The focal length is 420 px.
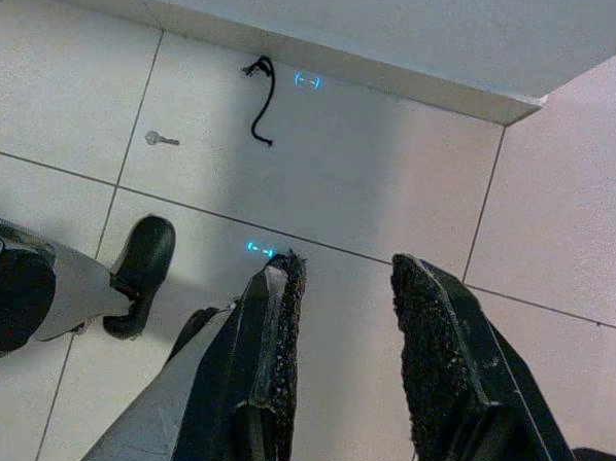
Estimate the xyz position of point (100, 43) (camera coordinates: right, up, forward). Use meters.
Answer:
(-0.338, 0.305, 0.671)

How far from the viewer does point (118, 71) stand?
2.198 feet

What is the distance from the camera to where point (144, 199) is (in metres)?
0.664

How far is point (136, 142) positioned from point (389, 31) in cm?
42.4

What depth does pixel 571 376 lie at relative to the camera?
25.21 inches

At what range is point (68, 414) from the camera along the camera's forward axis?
2.182 ft

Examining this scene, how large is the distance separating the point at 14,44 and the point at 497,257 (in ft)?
2.788

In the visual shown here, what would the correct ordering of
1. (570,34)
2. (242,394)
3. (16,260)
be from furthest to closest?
(570,34), (16,260), (242,394)

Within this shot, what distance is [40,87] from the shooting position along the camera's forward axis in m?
0.670

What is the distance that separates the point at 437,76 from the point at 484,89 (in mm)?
68

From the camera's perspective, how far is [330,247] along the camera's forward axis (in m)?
0.659

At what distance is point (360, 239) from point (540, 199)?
0.295 m

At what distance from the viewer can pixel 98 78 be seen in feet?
2.198

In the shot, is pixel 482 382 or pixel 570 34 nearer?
pixel 482 382

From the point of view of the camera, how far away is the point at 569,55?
45.1 cm

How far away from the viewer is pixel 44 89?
0.670 meters

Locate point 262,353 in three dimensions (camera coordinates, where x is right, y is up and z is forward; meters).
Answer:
(-0.008, -0.022, 0.075)

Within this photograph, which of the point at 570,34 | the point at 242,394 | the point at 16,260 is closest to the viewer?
the point at 242,394

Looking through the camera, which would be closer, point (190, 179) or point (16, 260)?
point (16, 260)

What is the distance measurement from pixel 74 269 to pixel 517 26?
52.5cm

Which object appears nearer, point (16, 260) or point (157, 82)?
point (16, 260)

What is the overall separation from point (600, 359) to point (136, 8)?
89.2 cm

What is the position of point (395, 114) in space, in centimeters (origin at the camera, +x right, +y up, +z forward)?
(14.1, 18.7, 66.7)
